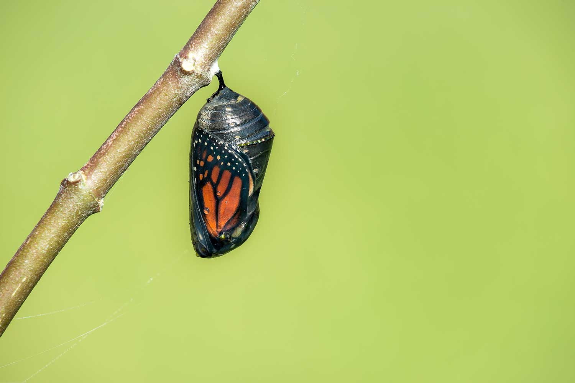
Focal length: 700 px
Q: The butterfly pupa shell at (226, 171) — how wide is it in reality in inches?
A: 0.5
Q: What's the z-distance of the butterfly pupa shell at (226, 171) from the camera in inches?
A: 4.3
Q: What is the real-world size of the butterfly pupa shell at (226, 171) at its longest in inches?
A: 1.1
